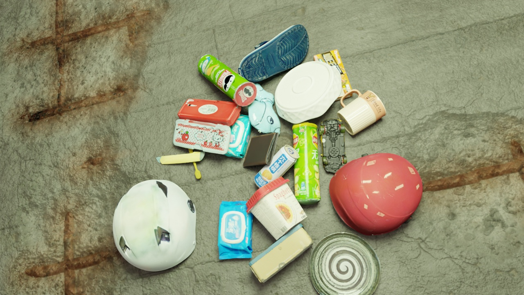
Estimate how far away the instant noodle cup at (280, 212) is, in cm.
97.0
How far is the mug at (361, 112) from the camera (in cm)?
104.4
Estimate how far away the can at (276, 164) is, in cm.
101.4
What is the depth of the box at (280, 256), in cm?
96.2
